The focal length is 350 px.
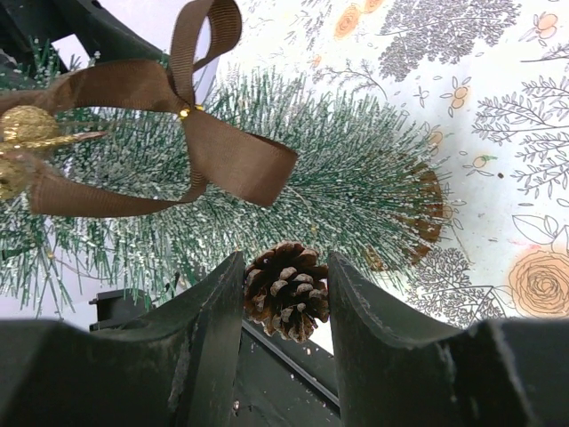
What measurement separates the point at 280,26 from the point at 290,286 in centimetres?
47.9

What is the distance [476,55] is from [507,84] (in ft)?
0.126

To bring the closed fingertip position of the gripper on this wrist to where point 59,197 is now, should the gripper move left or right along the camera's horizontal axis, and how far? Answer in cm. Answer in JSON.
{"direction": "left", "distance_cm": 6.7}

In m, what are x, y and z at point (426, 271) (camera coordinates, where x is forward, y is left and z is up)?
(0.253, -0.101, -0.040)

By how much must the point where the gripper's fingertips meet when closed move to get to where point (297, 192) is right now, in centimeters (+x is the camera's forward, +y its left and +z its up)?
(3.1, -0.7, 3.2)

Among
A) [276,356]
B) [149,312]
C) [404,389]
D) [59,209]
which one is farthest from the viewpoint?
[276,356]

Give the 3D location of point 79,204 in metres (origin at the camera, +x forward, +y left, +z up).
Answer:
(0.107, 0.065, 0.004)

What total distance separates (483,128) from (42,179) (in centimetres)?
25.3

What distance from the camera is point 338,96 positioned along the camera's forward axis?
371 millimetres

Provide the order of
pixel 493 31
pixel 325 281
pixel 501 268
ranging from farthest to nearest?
pixel 493 31 > pixel 501 268 > pixel 325 281

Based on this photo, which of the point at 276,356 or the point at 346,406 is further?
the point at 276,356

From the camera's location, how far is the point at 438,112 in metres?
0.269

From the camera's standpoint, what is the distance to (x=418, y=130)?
0.914 feet

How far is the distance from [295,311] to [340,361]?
42 mm

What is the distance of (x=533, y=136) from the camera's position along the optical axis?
21.2cm

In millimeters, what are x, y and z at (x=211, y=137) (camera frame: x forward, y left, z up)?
(119, 26, 27)

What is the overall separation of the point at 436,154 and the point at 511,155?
53 millimetres

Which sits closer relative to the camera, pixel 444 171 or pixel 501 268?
pixel 501 268

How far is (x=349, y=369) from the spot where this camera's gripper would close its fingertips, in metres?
0.067

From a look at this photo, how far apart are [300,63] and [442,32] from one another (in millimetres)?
201

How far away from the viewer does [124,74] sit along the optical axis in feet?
0.406

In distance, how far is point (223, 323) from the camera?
0.309 ft

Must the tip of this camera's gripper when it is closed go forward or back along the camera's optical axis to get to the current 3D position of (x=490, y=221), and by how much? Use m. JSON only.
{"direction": "forward", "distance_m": 0.074}

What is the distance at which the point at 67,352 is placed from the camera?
0.035 m

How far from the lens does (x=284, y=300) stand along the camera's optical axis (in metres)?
0.140

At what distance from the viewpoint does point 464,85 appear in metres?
0.255

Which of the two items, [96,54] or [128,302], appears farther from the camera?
[128,302]
